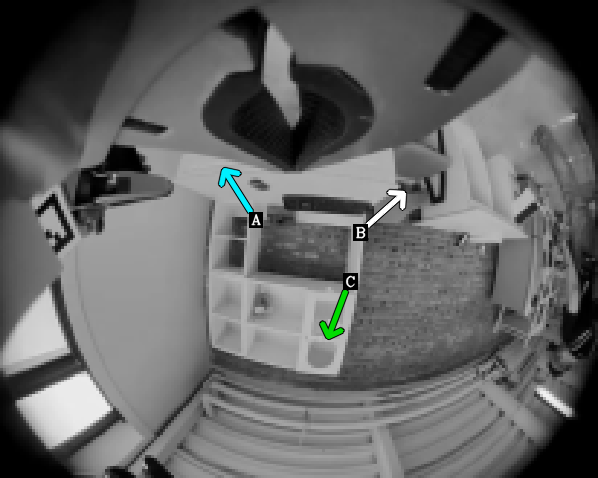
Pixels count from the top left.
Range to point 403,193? Around 35.9 inches.
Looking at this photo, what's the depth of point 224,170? Around 19.6 inches.
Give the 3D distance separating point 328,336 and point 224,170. Around 41.5 inches.
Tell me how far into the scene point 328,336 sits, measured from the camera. Around 30.8 inches.
